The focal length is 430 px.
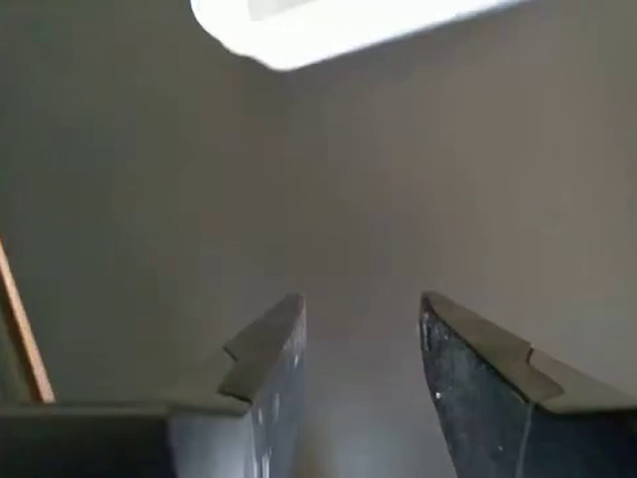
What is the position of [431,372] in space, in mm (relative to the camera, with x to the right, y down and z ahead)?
(27, 32, 104)

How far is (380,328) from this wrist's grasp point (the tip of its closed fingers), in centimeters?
14.1

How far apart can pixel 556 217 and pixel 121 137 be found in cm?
25.8

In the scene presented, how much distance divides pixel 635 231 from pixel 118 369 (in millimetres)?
309

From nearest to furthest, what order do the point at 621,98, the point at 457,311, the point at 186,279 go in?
the point at 457,311 < the point at 621,98 < the point at 186,279

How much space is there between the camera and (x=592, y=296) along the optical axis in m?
0.221

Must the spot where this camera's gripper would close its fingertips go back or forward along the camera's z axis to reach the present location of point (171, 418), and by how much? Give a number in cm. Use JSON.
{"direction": "back", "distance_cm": 7.4}

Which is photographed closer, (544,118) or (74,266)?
(544,118)

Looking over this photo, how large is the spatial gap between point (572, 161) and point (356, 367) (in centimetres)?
16.1

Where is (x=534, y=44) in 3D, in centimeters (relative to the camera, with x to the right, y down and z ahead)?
(11.3, -10.2, 22.3)

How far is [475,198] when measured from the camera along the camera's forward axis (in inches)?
9.10

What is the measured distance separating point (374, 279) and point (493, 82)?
123 millimetres

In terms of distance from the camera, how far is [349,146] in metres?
0.244

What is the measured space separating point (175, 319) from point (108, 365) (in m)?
0.058

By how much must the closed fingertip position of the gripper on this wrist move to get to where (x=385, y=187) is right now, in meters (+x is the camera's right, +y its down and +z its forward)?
(0.025, -0.047, 0.132)

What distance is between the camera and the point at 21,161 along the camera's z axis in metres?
0.287

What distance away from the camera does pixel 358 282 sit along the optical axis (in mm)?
246

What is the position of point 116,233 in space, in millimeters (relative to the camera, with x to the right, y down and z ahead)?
(-128, -4, 275)

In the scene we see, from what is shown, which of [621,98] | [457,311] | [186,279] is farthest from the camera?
[186,279]

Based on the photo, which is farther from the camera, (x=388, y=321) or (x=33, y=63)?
(x=33, y=63)

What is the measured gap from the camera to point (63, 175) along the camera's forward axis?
0.282 metres

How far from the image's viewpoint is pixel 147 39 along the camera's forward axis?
266 millimetres

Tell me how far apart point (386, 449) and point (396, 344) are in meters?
0.061

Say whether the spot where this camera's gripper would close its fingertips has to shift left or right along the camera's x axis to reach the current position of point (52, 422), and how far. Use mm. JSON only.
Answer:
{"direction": "left", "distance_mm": 35}

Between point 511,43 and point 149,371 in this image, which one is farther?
point 149,371

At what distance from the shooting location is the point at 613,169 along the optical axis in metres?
0.217

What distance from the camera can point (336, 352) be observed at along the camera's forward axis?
250 mm
